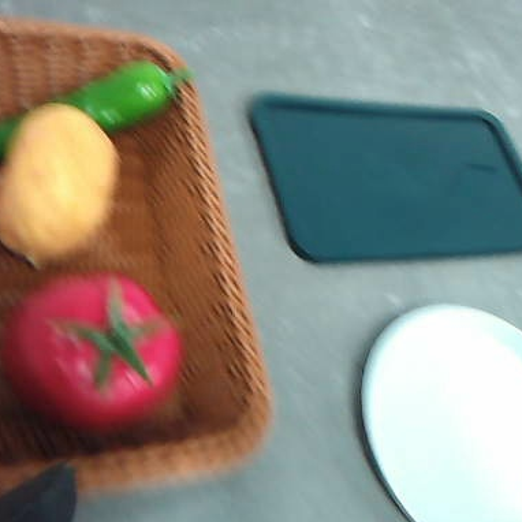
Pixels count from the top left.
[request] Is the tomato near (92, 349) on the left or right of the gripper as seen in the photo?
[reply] Left
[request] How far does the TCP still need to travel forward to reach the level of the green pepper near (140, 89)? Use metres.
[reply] 0.319 metres
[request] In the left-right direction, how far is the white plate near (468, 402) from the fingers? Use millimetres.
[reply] Right by 117 millimetres
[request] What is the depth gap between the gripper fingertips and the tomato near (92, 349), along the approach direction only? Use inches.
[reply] 6.6 inches
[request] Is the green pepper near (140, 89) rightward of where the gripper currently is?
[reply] Nope
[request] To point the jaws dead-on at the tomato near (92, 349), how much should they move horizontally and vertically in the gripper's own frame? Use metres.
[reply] Left by 0.103 metres, down by 0.042 metres
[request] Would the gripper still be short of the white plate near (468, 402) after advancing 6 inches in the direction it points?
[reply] Yep
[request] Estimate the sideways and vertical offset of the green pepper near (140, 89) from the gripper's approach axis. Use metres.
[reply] Left by 0.107 metres, up by 0.075 metres
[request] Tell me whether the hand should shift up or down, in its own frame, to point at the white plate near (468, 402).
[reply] Down
